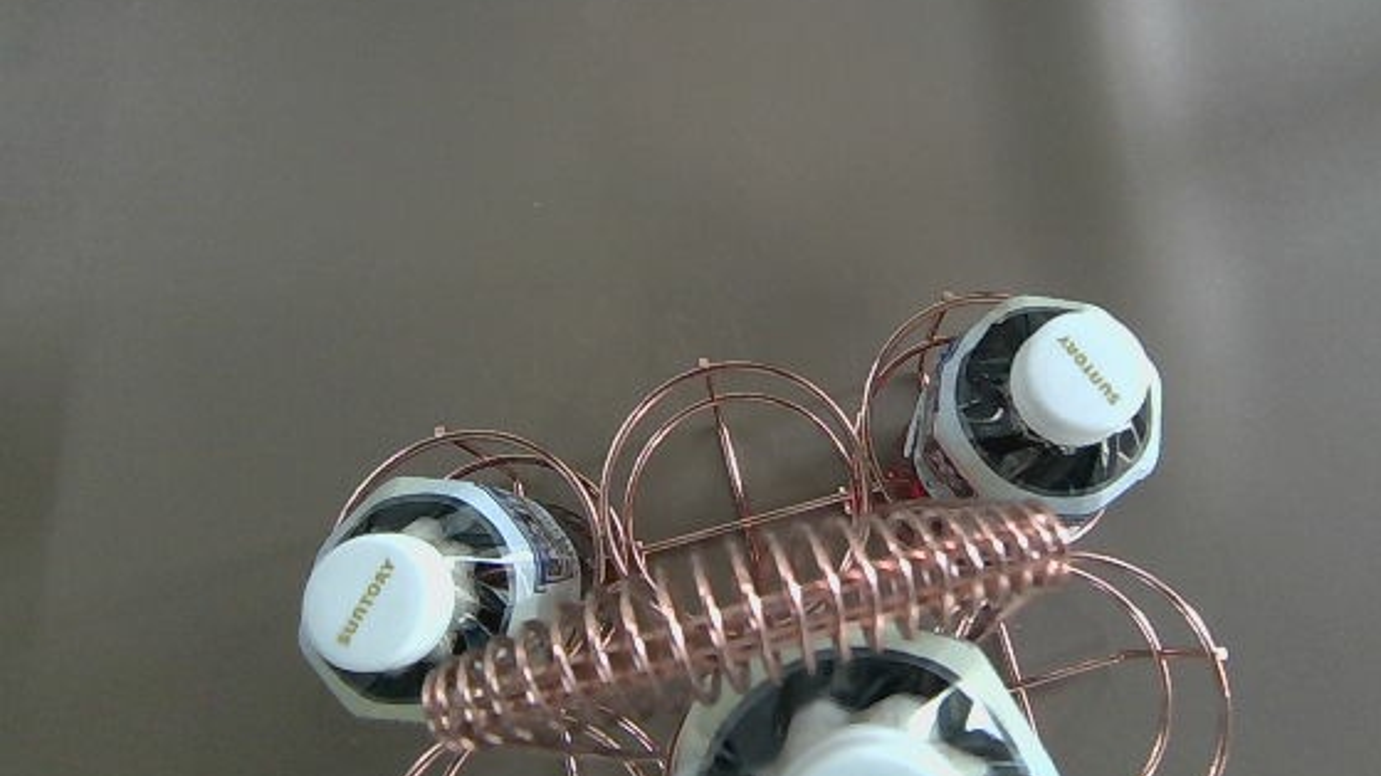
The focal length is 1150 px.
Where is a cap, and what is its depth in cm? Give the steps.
Pixel: (381, 591)
Opposite edges: (305, 603), (455, 603)
Span in pixels = 455 − 305 = 150 px
Actual span ≈ 3.2 cm
Depth = focal length × actual span / span in pixels = 1150 × 3.2 / 150 = 24.5 cm
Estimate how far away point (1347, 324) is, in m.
0.492
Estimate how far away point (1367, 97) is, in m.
0.526
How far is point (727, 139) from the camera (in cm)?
51.3
